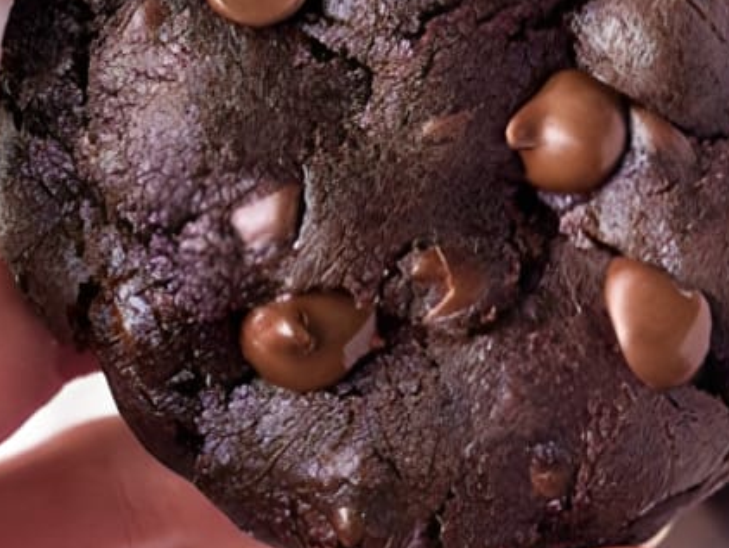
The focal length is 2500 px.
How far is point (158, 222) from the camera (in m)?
0.223
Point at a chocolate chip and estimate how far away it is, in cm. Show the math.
Pixel: (308, 339)
Opposite edges: (240, 350), (375, 327)
Span in the image = √((375 − 240)² + (350 − 327)²) = 137 px
Physical span ≈ 1.2 cm
Distance from the camera = focal length × physical span ÷ span in the image = 2500 × 1.2 ÷ 137 = 21.9 cm
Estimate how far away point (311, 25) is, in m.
0.224
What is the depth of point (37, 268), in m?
0.236
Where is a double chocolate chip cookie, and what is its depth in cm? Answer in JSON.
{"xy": [451, 121], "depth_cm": 22.1}
